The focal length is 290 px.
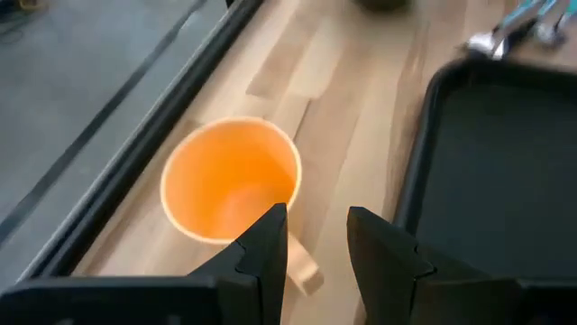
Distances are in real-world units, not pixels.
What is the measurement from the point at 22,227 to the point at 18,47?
165.2cm

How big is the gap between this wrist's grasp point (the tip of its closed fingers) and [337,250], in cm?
16.4

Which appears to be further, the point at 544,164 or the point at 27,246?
the point at 27,246

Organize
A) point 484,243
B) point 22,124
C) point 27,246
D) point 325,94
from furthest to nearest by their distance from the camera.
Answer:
1. point 22,124
2. point 27,246
3. point 325,94
4. point 484,243

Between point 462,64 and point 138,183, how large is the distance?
1.262ft

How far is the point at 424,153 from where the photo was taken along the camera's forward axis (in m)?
0.298

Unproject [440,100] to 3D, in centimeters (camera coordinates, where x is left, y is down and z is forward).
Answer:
(-16.8, -7.2, 32.6)

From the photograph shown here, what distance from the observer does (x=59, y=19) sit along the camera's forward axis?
7.820ft

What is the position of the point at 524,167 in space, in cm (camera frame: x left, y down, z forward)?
(-23.9, 0.2, 29.6)

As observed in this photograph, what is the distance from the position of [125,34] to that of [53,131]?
0.942 m

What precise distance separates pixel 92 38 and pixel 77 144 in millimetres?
1050

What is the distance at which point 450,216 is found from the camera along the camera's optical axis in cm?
27.3

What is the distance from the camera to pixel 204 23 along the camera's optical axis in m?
2.269

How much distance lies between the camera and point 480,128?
0.328m

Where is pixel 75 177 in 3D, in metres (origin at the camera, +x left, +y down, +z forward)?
(1.146, 0.064, 1.534)

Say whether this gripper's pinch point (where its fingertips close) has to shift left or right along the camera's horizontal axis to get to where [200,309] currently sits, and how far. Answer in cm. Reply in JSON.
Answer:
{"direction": "left", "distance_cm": 2.1}

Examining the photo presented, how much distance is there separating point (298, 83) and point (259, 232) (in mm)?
314

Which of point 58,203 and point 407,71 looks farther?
point 58,203

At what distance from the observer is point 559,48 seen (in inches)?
13.91

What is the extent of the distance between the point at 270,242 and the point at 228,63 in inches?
14.57

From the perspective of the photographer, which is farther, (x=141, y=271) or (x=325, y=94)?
(x=325, y=94)

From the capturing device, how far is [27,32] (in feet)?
7.597

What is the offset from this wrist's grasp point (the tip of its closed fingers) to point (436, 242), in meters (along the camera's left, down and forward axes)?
(-0.120, 0.050, 0.150)

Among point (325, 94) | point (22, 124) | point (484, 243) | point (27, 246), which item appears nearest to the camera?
point (484, 243)

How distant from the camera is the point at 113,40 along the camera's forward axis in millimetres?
2173

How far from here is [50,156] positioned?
63.28 inches

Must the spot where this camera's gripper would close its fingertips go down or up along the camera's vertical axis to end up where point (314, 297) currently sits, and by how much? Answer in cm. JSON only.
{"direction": "down", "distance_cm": 9.0}
